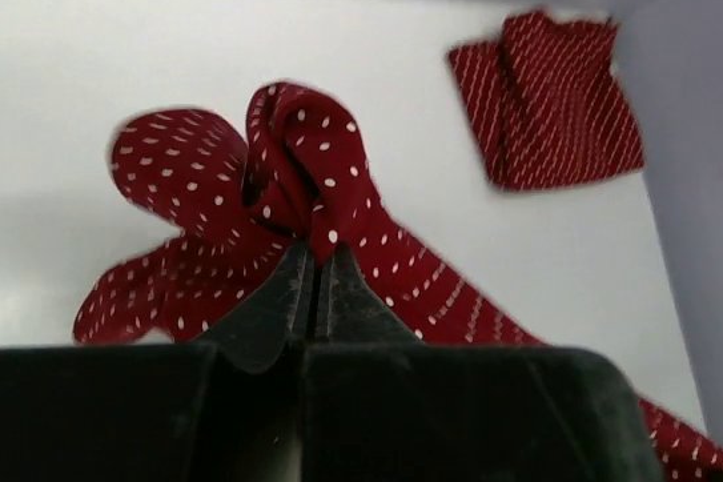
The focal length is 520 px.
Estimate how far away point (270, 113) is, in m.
0.165
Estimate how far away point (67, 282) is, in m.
0.388
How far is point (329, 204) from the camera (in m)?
0.151
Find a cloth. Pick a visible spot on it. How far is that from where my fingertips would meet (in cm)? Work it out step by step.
Where the fingertips would meet: pixel (322, 248), depth ≈ 14.9 cm
Cloth: pixel (554, 124), depth ≈ 59.3 cm
Forward = object depth - fingertip depth = 59.3 - 14.9 = 44.4 cm
Right of the fingertips ≈ 24.7 cm
Down from the fingertips ≈ -9.3 cm
Straight-line distance = sqrt(forward^2 + right^2 + down^2) = sqrt(44.4^2 + 24.7^2 + (-9.3)^2) = 51.7 cm
